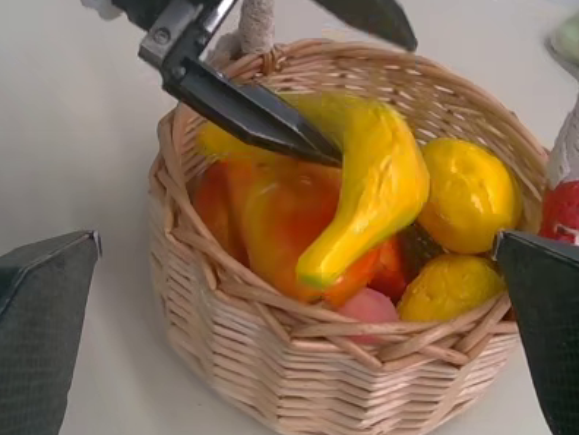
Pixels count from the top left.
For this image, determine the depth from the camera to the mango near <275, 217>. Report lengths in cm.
about 23.9 centimetres
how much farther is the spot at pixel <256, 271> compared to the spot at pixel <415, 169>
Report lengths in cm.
about 3.2 centimetres
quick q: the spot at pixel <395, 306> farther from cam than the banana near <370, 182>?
yep
